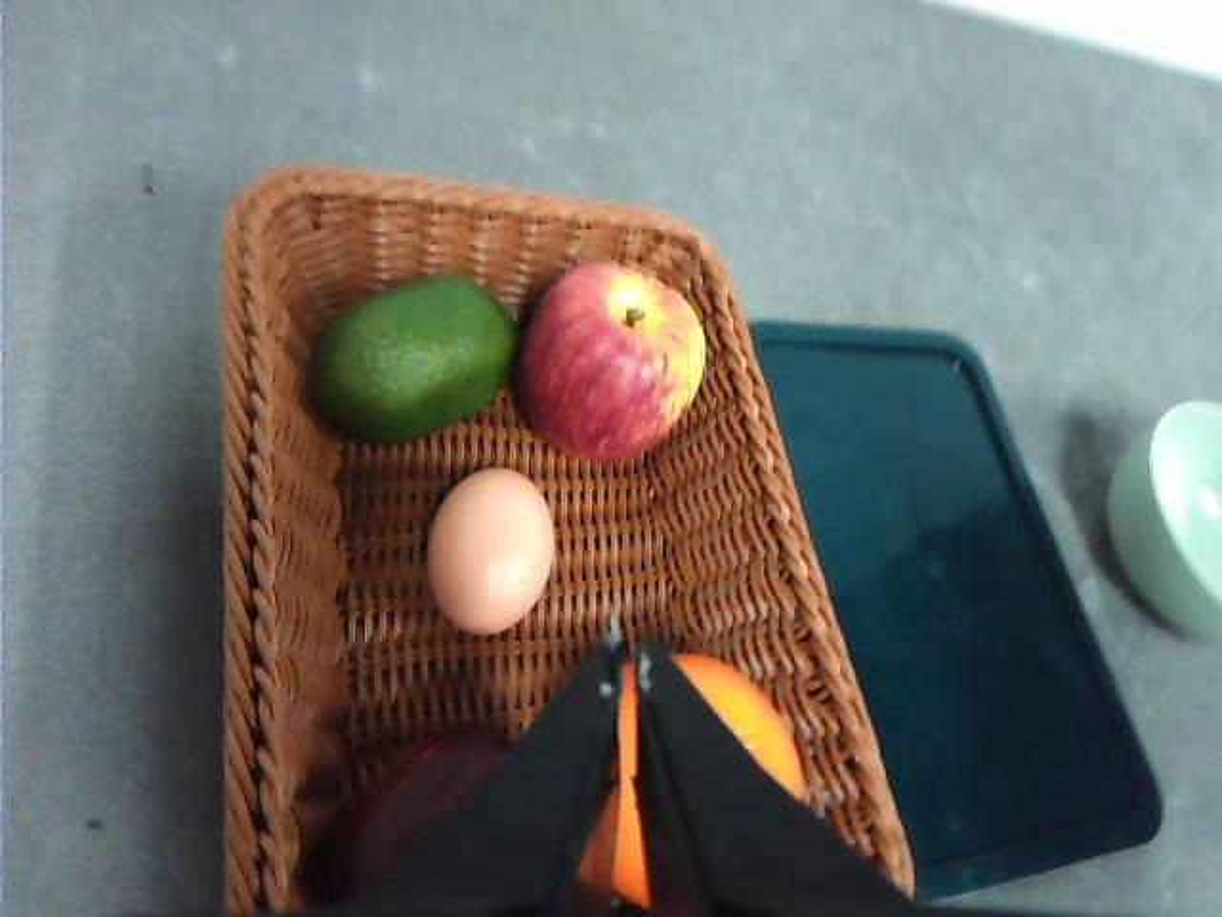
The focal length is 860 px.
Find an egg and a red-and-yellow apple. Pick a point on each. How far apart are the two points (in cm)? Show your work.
Egg: at (491, 549), depth ~ 29.4 cm
Red-and-yellow apple: at (611, 360), depth ~ 31.3 cm
Difference across the image ~ 7.8 cm
Depth difference = 31.3 - 29.4 = 1.9 cm
Total distance = sqrt(difference across the image**2 + depth difference**2) = sqrt(7.8**2 + 1.9**2) = 8.0 cm
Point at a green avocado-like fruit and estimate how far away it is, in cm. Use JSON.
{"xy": [415, 352], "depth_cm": 30.1}
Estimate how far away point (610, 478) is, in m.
0.371
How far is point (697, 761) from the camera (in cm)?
9.1
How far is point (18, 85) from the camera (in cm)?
36.6
